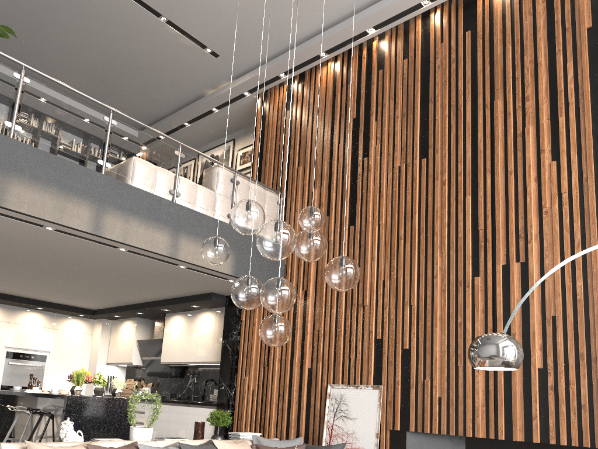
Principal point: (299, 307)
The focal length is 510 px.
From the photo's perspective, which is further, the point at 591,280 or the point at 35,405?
the point at 35,405

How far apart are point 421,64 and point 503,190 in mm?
1984

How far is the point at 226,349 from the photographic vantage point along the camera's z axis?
23.0 ft

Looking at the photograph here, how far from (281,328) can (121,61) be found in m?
5.90

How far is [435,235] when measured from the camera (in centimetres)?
533

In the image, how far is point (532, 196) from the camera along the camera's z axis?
4760mm

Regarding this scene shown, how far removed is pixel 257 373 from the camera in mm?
6708

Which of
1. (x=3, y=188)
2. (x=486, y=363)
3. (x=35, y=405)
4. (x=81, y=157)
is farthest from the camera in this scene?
(x=35, y=405)

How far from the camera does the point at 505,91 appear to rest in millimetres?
5139

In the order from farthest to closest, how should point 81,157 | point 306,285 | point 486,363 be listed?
point 306,285 > point 81,157 > point 486,363

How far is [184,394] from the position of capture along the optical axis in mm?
8433

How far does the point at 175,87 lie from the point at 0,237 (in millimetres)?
4182

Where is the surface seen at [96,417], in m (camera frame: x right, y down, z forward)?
(-2.48, 1.34, 6.27)

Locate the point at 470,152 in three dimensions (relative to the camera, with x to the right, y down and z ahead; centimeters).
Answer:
(176, -160, 526)

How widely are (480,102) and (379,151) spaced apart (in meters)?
1.23

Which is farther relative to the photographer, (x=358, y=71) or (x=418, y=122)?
(x=358, y=71)

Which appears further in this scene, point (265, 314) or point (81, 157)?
point (265, 314)

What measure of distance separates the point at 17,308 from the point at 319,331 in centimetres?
558

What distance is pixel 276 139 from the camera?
7318 mm

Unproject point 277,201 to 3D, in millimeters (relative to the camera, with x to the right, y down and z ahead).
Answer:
(-292, -1419, 6825)

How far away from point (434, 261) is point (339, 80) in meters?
2.96

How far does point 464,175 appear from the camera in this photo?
17.3ft

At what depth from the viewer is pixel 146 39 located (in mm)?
6958
